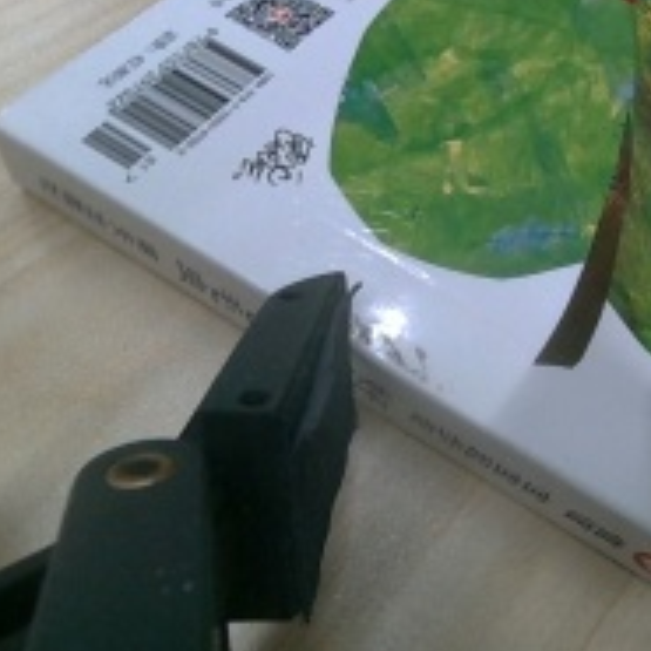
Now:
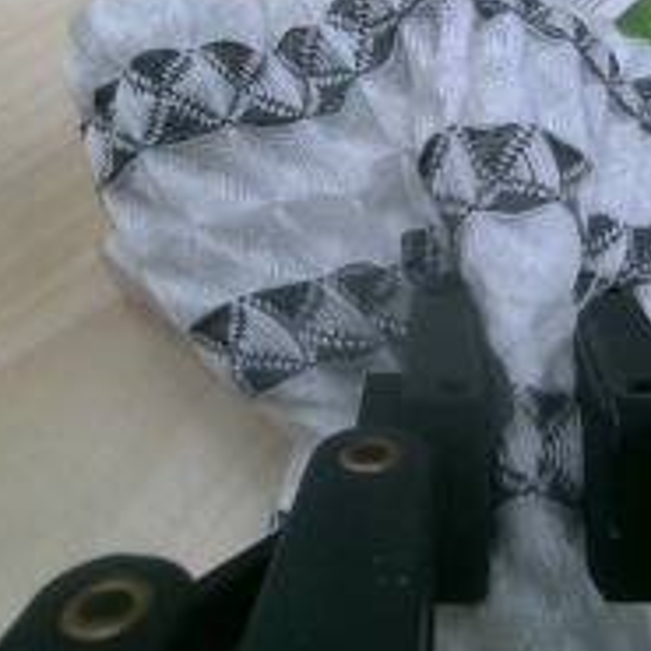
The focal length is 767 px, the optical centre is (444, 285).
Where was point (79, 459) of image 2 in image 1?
out of view
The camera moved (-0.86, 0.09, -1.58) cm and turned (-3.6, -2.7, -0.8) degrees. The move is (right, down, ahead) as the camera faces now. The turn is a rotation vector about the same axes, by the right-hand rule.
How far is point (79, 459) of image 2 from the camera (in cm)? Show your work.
Same point in image 1: out of view, so can't triangulate
Depth by eye ≈ 12.0 cm
